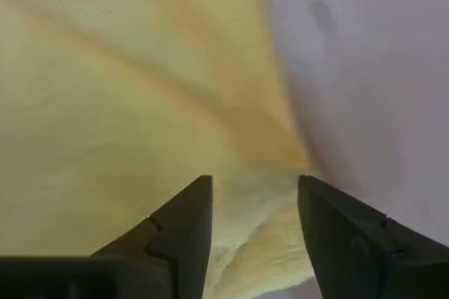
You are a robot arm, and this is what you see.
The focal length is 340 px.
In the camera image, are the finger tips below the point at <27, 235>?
No.
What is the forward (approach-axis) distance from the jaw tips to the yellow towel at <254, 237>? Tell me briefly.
Roughly 0.013 m.
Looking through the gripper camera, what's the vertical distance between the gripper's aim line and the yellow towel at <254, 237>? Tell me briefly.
It's 0.030 m down.
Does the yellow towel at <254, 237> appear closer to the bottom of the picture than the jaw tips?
Yes.
